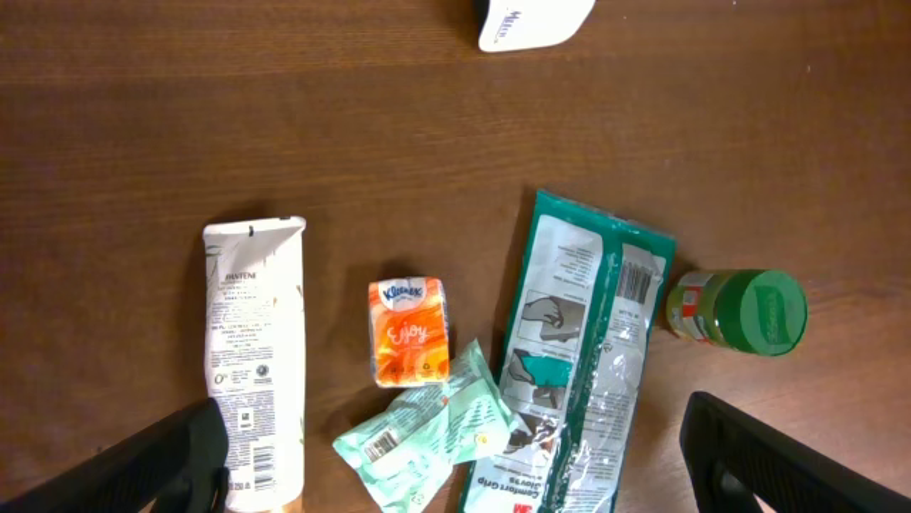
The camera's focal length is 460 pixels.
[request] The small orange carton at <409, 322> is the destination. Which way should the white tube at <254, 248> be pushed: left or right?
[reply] right
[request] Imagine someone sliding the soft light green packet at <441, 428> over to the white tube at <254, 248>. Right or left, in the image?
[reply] left
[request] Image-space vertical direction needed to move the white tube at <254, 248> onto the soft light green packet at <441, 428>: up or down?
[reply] down
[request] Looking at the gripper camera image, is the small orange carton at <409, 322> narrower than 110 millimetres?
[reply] yes
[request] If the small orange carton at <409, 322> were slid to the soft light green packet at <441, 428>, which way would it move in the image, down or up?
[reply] down
